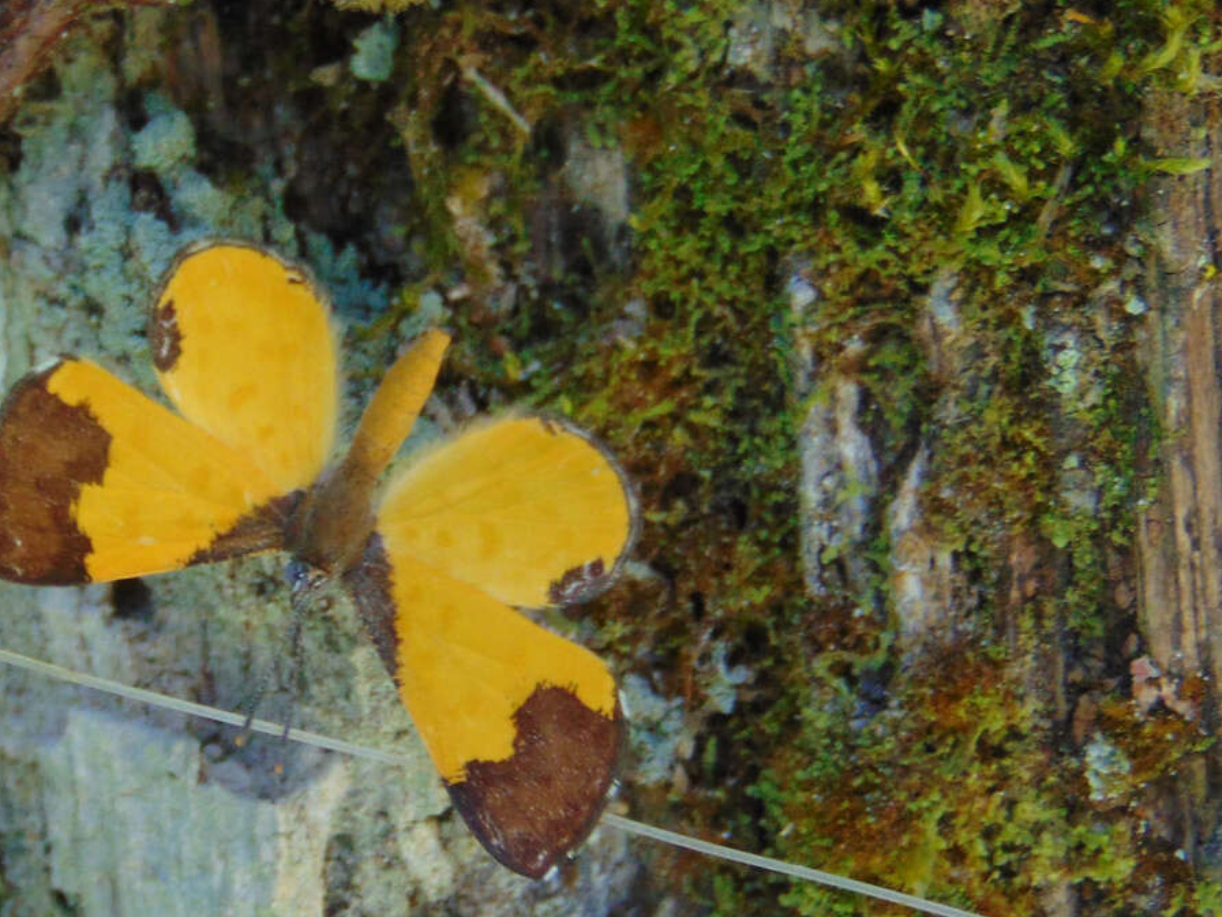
(1) The butterfly near <341, 527> to the spot at <97, 186>, how far?
Solution: 23 millimeters.
(2) Report the depth value at the butterfly.
Solution: 116 millimeters.
(3) What distance is the spot at <772, 152> from the camera at?
Solution: 118 millimeters.
(4) depth from camera for the spot at <15, 822>
Solution: 129 millimeters.
(5) Can you tell how far the spot at <97, 186> is from the camera?
Solution: 124 millimeters.
(6) Estimate how far the spot at <15, 822> lies from the spot at <772, 152> in the physical scene.
Solution: 52 millimeters.
(7) how far away is the spot at <915, 895> from the camera in this shot
Solution: 117 millimeters.
